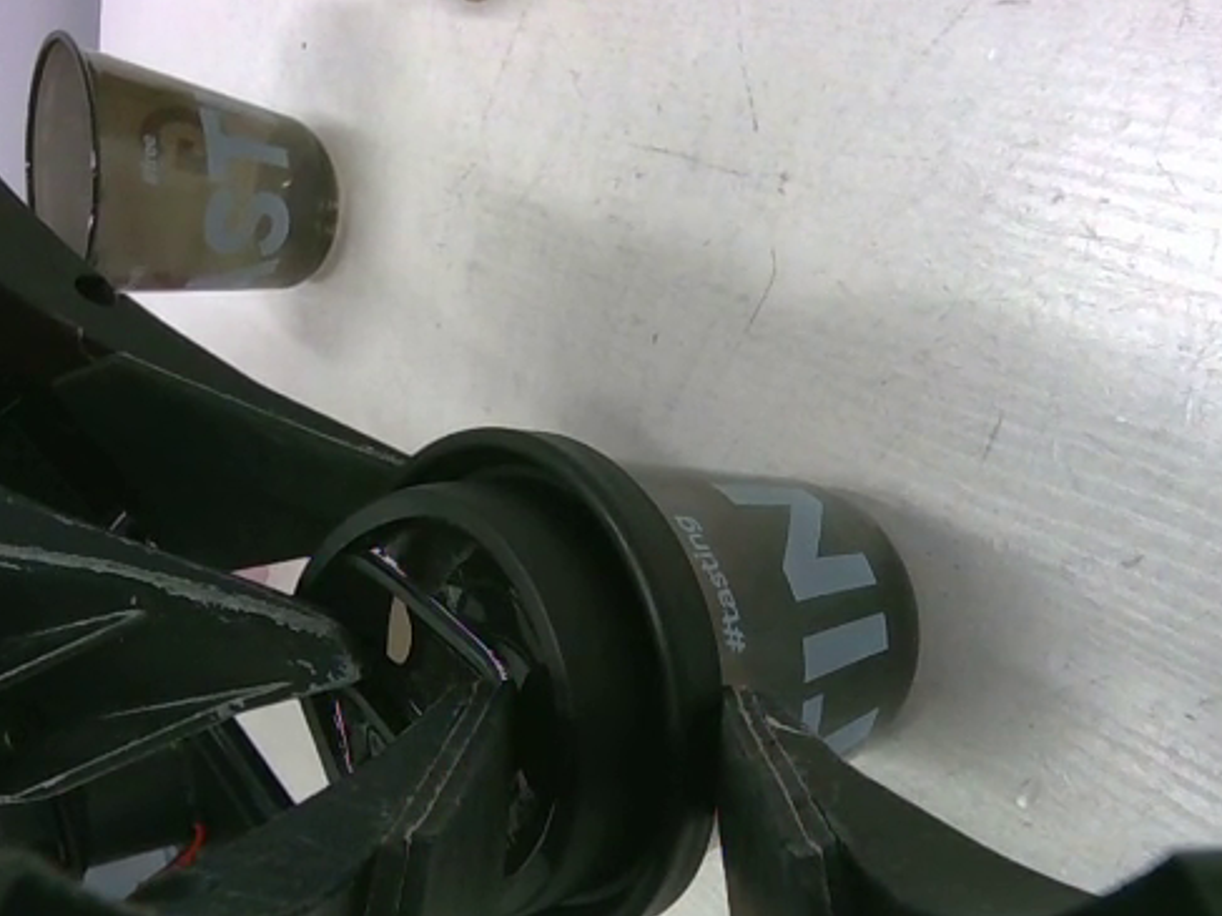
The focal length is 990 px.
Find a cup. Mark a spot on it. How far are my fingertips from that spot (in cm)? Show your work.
Where the fingertips would meet: at (602, 676), depth: about 14.9 cm
Cup: at (184, 189), depth: about 33.8 cm
Forward = object depth - fingertip depth = 33.8 - 14.9 = 18.9 cm
Right of the fingertips: about -14.8 cm
Down from the fingertips: about -14.4 cm
Distance = sqrt(forward^2 + right^2 + down^2) = sqrt(18.9^2 + (-14.8)^2 + (-14.4)^2) = 28.0 cm
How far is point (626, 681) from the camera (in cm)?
14.1
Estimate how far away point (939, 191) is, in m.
0.202
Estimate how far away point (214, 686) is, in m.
0.172
